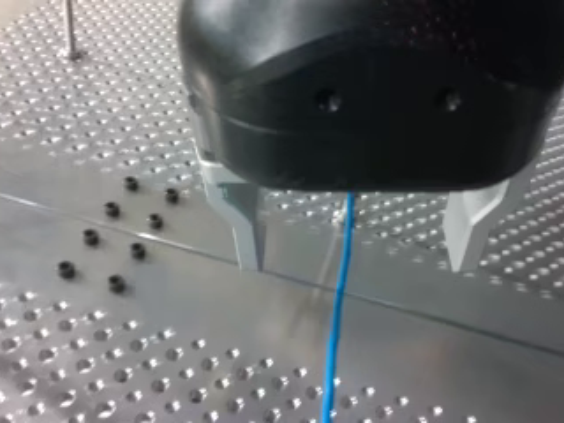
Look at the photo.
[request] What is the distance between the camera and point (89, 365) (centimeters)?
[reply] Close to 28.7 centimeters.
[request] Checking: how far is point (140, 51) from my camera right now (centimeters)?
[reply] Somewhere near 55.2 centimeters.
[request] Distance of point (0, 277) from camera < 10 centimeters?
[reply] no
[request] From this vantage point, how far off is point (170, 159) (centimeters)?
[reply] 43.1 centimeters, roughly.
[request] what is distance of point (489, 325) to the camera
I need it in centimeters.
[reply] I'd say 35.7 centimeters.
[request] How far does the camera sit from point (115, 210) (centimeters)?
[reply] Approximately 37.1 centimeters.
